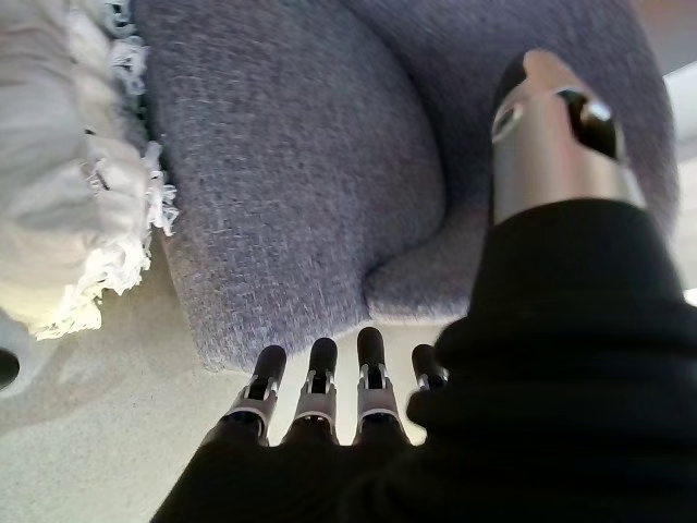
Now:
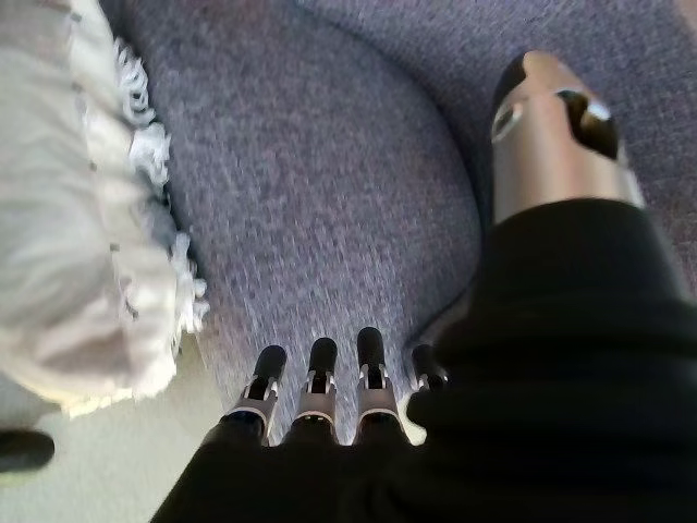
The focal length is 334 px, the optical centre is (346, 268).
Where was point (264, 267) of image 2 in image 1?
[230, 173]
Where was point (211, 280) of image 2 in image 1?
[181, 184]
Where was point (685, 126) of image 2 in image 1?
[625, 95]
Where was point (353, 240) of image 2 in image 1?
[318, 167]
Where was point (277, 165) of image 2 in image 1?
[247, 84]
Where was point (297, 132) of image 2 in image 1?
[268, 60]
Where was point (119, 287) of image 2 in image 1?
[91, 161]
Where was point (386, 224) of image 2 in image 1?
[351, 163]
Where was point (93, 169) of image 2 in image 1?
[74, 62]
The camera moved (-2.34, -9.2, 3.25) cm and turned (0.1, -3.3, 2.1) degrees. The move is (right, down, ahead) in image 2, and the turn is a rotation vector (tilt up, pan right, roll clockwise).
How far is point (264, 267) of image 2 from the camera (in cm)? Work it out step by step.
In image 1: (230, 173)
Lens distortion: small
With the camera's turn undone = (230, 173) rotated by (-0.1, 3.3, -2.1) degrees = (248, 179)
Shift in y = 179 - 267 = -88 px
Pixels from centre = 179 - 268 = -89 px
Depth = (focal length * move down - pixels from centre * move ahead) / shift = (334 * (-9.2) - (-89) * 3.25) / (-88) = (-3072.8 - (-289.25)) / (-88) = -2783.55 / (-88) = 31.6 cm
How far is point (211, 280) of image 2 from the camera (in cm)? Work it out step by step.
In image 1: (181, 184)
Lens distortion: small
With the camera's turn undone = (181, 184) rotated by (-0.1, 3.3, -2.1) degrees = (202, 192)
Shift in y = 192 - 280 = -88 px
Pixels from centre = 192 - 268 = -76 px
Depth = (focal length * move down - pixels from centre * move ahead) / shift = (334 * (-9.2) - (-76) * 3.25) / (-88) = (-3072.8 - (-247)) / (-88) = -2825.8 / (-88) = 32.1 cm
